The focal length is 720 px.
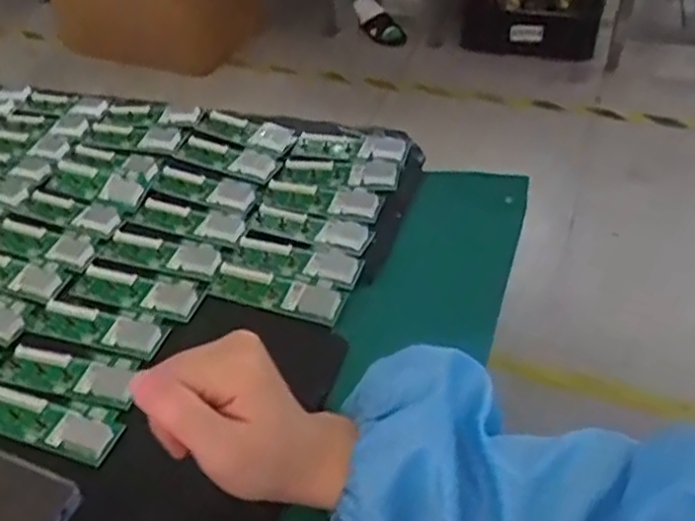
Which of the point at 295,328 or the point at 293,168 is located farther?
the point at 293,168

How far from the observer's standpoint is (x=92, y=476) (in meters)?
0.416

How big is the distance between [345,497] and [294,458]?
0.034m

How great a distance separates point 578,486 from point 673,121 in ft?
7.633

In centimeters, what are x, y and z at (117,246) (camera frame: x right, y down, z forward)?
(-18.3, -1.1, 56.7)

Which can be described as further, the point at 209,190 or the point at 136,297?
the point at 209,190

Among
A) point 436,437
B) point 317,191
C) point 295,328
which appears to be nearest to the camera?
point 436,437

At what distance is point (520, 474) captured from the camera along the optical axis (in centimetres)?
35.7

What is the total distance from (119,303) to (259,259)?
0.108m

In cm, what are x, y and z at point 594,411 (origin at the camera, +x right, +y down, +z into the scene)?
(44.8, 27.5, 134.7)

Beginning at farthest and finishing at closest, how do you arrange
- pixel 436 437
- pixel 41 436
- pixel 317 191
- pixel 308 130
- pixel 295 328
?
pixel 308 130 > pixel 317 191 > pixel 295 328 > pixel 41 436 > pixel 436 437

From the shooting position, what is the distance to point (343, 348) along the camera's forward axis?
48.4cm

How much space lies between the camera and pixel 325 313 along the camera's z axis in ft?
1.654

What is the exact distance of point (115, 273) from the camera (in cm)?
54.0

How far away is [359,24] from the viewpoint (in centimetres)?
270.0

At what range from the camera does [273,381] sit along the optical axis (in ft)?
1.151

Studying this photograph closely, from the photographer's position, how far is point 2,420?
1.467 ft

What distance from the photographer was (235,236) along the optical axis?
563 mm

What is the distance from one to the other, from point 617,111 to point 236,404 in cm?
221.4

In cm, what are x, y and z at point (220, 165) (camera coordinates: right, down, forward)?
(-11.3, -8.5, 64.0)

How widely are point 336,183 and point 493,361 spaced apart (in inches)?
30.46

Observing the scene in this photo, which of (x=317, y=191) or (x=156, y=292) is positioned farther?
(x=317, y=191)

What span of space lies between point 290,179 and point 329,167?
0.036 meters
